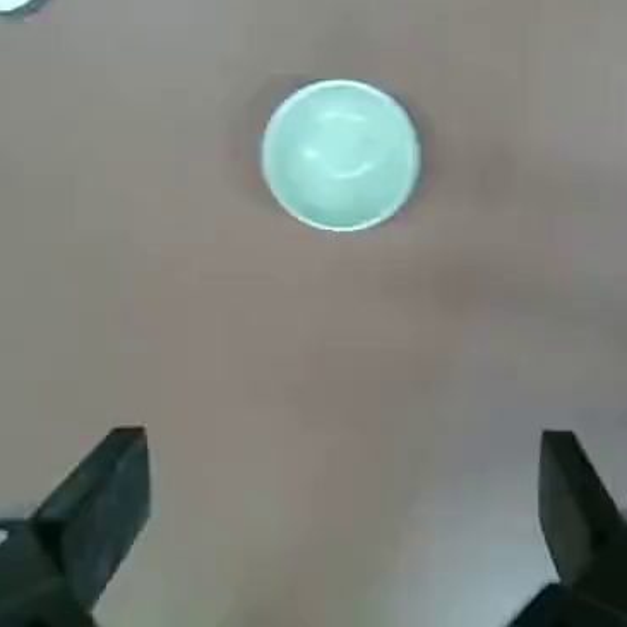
* **fingertip line-up move for the small pale green bowl at pixel 340,139:** left 36 mm and up 71 mm
* **TCP to the small pale green bowl at pixel 340,139 along tool axis:** 425 mm
